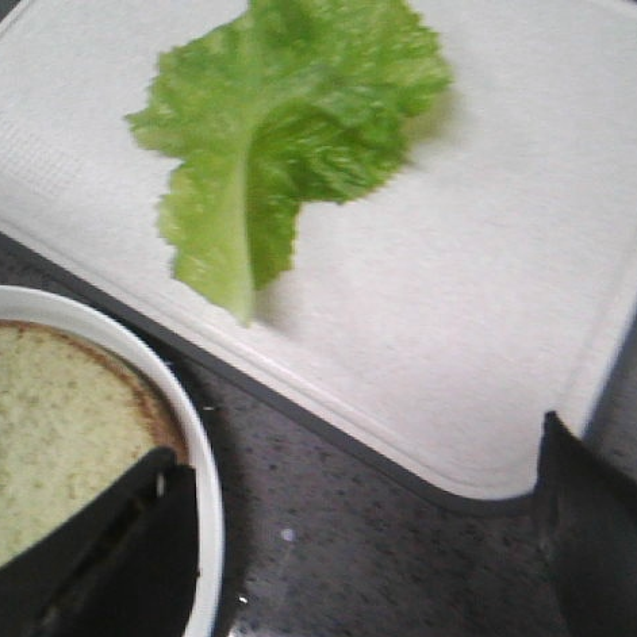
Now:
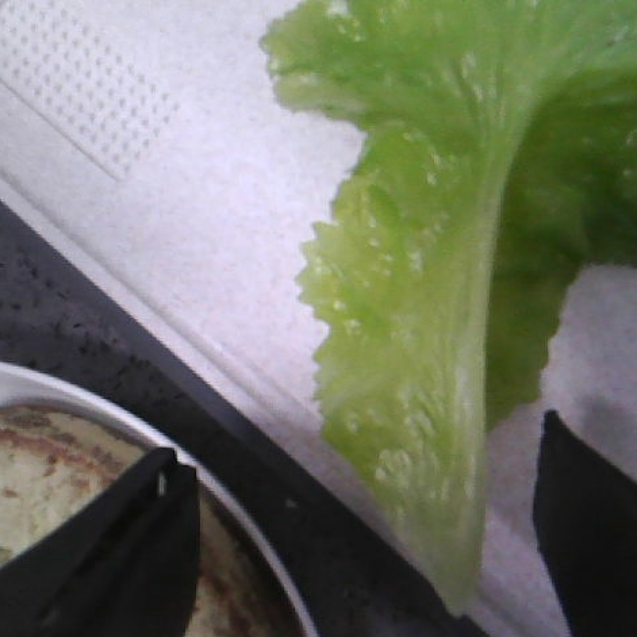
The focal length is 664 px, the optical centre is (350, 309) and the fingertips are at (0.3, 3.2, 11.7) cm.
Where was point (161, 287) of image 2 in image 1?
[79, 250]
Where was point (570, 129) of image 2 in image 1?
[278, 140]
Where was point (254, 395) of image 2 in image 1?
[138, 297]
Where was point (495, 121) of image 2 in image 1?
[238, 136]
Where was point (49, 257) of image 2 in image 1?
[11, 247]
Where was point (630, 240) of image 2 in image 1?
[320, 188]
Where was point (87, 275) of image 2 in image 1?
[35, 251]
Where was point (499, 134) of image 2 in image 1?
[241, 141]
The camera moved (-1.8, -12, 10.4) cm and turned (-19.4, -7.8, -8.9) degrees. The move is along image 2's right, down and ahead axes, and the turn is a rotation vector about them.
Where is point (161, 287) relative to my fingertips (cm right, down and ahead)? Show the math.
Same point in image 1: (79, 250)
Lens distortion: small
Corrected for the turn = (79, 250) rotated by (19.4, 7.8, 8.9) degrees = (189, -23)
Shift in y = -23 - 287 = -310 px
Pixels from centre = -23 - 309 = -332 px
Depth = (focal length × move down - pixels from centre × move ahead) / shift = (664 × (-12) - (-332) × 10.4) / (-310) = (-7968 - (-3452.8)) / (-310) = -4515.2 / (-310) = 14.6 cm
Right of the camera = (x - centre x) × depth / focal length = (161 - 350) × 14.6 / 664 = -4.2 cm
Down from the camera = (y - centre y) × depth / focal length = (287 - 309) × 14.6 / 664 = -0.5 cm
Offset = (right, down, depth) - fingertips = (-4.2, -0.5, 14.6) - (0.3, 3.2, 11.7) = (-4.5, -3.7, 2.9) cm
Between the fingers? no
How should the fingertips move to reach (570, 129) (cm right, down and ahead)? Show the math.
Same point in image 1: (278, 140)
Lens distortion: small
Corrected for the turn = (278, 140) rotated by (19.4, 7.8, 8.9) degrees = (416, -136)
Shift in y = -136 - 129 = -265 px
Pixels from centre = -136 - 309 = -445 px
Depth = (focal length × move down - pixels from centre × move ahead) / shift = (664 × (-12) - (-445) × 10.4) / (-265) = (-7968 - (-4628)) / (-265) = -3340 / (-265) = 12.6 cm
Right of the camera = (x - centre x) × depth / focal length = (570 - 350) × 12.6 / 664 = 4.2 cm
Down from the camera = (y - centre y) × depth / focal length = (129 - 309) × 12.6 / 664 = -3.4 cm
Offset = (right, down, depth) - fingertips = (4.2, -3.4, 12.6) - (0.3, 3.2, 11.7) = (3.9, -6.6, 0.9) cm
Between the fingers? no
